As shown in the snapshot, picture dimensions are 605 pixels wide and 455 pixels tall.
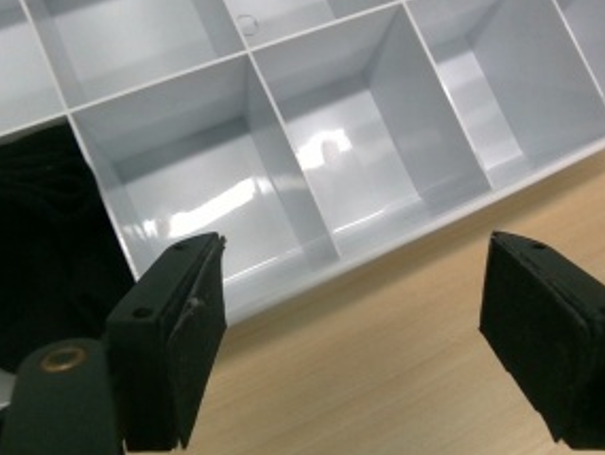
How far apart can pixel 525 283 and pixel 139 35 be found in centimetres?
19.4

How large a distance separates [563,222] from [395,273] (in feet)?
0.313

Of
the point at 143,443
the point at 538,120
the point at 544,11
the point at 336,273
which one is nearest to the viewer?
the point at 143,443

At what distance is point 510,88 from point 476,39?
0.031m

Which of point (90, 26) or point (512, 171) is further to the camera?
point (512, 171)

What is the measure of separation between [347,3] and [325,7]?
19 mm

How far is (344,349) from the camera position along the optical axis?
0.204m

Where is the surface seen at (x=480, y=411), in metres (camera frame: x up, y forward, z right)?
(-0.086, 0.211, 0.083)

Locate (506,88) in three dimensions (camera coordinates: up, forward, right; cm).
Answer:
(6.8, 22.4, 10.0)

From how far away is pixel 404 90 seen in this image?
0.631ft

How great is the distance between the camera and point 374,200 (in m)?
0.215

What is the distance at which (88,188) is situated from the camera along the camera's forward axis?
5.49 inches

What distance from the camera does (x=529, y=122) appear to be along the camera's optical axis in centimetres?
21.9

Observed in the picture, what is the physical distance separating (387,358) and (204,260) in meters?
0.141

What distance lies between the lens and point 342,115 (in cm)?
21.9

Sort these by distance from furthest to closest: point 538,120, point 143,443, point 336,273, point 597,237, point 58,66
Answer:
point 597,237, point 538,120, point 58,66, point 336,273, point 143,443

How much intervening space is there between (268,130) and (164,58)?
72 mm

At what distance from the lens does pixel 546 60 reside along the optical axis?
0.195m

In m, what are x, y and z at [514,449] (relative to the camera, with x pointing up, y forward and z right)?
(-0.104, 0.211, 0.100)

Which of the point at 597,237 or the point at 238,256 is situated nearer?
the point at 238,256

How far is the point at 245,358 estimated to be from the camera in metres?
0.196

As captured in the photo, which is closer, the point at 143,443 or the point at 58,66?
the point at 143,443

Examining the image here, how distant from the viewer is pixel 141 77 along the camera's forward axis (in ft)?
0.672
